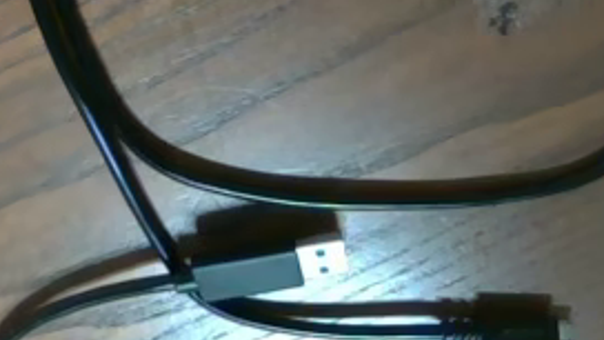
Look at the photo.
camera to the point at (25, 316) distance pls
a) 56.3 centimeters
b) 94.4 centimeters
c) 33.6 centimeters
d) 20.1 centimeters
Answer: d
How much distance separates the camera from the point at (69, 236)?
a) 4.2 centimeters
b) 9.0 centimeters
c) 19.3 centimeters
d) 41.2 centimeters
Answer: c
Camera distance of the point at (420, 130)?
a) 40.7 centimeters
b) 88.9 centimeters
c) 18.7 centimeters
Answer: c
